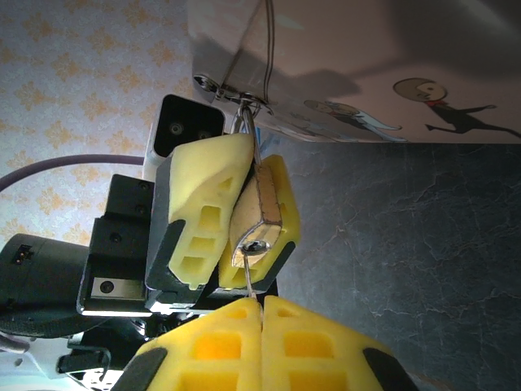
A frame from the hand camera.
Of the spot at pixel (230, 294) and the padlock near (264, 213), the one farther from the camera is the spot at pixel (230, 294).
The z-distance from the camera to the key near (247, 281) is 12.3 cm.
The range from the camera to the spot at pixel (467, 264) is 13.5 cm.
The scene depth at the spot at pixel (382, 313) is 18.6 cm.
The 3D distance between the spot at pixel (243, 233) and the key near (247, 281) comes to 2.5 cm.
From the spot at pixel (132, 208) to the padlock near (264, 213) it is 9.0 cm.
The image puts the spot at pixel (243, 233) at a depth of 10.8 cm.
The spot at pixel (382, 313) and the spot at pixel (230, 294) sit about 9.6 cm from each other.
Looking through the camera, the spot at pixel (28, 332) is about 20.1 cm away.
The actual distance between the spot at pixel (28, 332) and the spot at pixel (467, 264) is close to 25.4 cm.
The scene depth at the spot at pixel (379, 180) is 20.5 cm.
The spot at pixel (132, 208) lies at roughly 16.3 cm from the camera.
